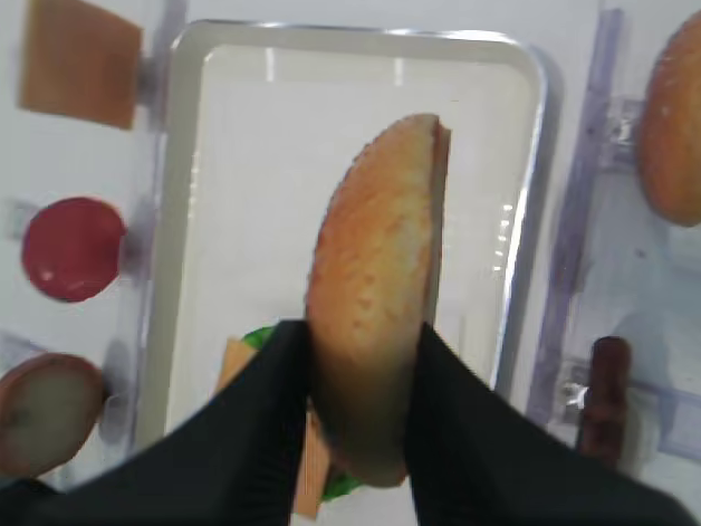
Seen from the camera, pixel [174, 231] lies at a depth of 16.0 inches.
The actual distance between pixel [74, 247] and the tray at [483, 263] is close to 11.1 inches.
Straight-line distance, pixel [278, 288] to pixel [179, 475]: 12.7 inches.
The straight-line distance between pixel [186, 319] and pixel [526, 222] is 10.3 inches.
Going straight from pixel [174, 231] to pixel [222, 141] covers 3.0 inches.
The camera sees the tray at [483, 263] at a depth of 12.7 inches.
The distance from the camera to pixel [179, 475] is 2.5 inches.
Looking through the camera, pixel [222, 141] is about 15.4 inches away.
